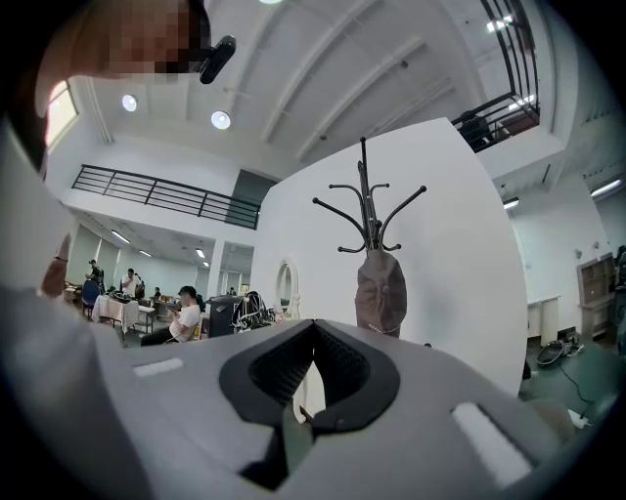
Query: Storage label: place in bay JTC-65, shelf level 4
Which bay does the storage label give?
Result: JTC-65
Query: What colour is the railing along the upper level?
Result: The railing is black.
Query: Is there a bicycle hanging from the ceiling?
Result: No, there isn't
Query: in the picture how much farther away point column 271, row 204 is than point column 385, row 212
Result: Point column 271, row 204 is 248cm farther back.
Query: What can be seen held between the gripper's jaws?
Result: Nothing visible
